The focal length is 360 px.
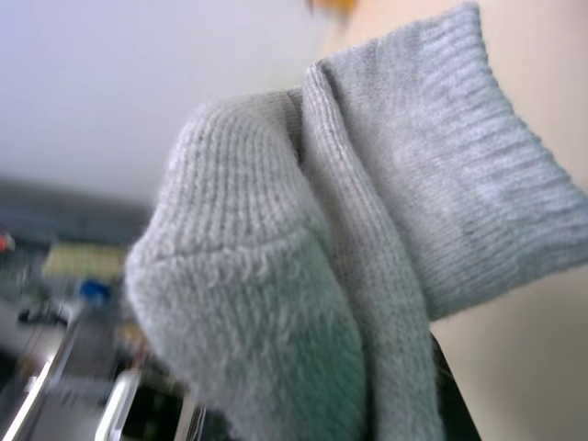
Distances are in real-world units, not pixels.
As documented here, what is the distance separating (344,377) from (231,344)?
0.026 metres

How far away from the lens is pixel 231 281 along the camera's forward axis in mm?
68

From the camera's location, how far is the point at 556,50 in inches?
6.89

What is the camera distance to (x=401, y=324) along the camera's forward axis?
0.080 metres

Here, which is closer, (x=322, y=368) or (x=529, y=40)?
(x=322, y=368)

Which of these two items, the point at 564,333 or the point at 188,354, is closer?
the point at 188,354

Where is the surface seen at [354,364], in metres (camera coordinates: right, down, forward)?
(0.013, 0.032, 0.078)

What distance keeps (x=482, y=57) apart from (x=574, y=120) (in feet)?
0.385

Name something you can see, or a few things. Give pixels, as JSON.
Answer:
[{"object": "socks", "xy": [367, 275]}]

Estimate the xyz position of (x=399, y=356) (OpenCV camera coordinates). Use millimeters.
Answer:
(23, 30, 78)

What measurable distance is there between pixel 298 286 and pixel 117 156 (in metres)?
0.987

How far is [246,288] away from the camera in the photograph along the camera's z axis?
0.069m

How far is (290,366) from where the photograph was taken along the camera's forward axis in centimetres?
7.0

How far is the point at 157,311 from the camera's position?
66 millimetres

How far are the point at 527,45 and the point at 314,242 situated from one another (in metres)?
0.196

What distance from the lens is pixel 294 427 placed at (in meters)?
0.070

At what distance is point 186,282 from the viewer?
0.066m
